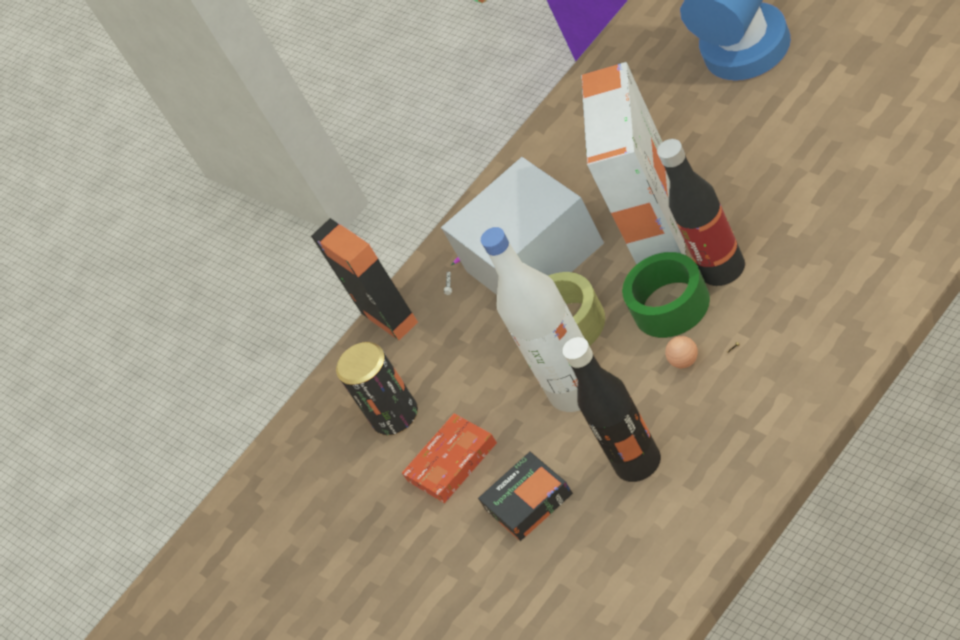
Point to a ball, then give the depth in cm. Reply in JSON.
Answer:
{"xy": [681, 352], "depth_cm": 269.6}

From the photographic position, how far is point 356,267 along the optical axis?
2.828 metres

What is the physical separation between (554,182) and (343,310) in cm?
142.8

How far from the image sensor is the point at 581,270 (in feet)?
9.491

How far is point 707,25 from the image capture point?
2.950 metres

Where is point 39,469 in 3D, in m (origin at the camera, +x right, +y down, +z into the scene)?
(-0.862, 0.293, 4.282)

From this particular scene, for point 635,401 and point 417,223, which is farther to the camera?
point 417,223

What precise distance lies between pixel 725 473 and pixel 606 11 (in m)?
1.772

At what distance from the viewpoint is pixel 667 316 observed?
2.733 meters

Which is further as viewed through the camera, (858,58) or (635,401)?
(858,58)

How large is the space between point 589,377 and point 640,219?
32.4 cm

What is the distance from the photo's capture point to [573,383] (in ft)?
8.880

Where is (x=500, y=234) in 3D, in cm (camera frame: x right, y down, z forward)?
(2.4, -10.0, 255.3)

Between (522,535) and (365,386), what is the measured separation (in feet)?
0.934

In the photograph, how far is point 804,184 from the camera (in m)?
2.842

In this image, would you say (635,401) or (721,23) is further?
(721,23)

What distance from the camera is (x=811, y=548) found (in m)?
3.513

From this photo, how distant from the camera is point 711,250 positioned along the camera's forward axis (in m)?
2.735
